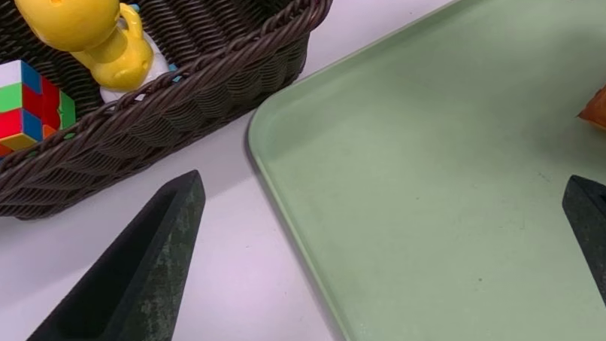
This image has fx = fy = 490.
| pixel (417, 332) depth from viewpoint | 11.0 inches |
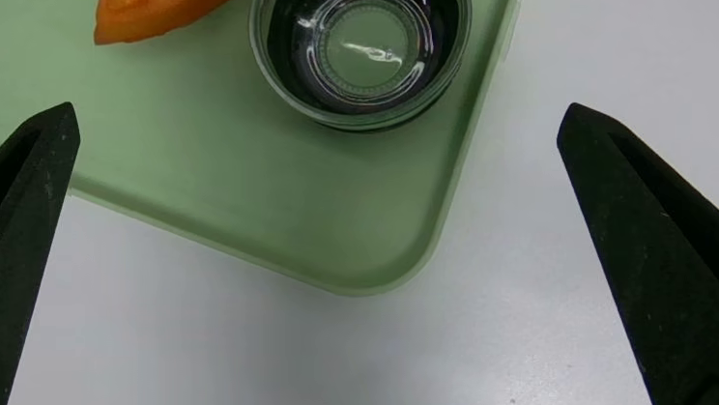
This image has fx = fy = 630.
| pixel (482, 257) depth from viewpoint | 10.5 inches |
